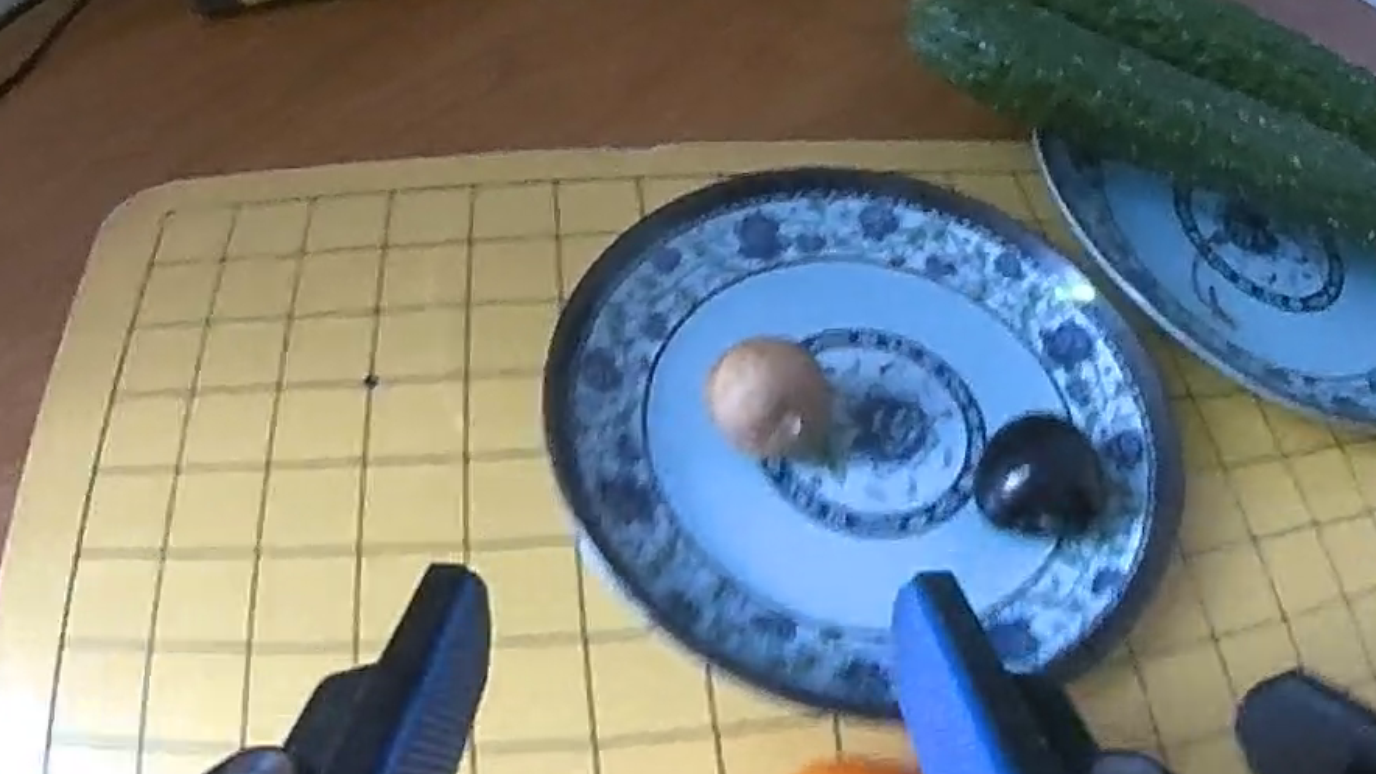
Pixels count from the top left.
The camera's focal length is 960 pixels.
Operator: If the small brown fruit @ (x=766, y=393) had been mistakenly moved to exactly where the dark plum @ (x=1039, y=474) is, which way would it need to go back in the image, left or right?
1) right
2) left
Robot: 2
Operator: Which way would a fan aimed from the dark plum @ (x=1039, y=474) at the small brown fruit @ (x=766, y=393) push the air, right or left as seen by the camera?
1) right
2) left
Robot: 2
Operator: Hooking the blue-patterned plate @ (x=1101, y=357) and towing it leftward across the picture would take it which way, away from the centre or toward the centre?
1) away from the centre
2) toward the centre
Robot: 2
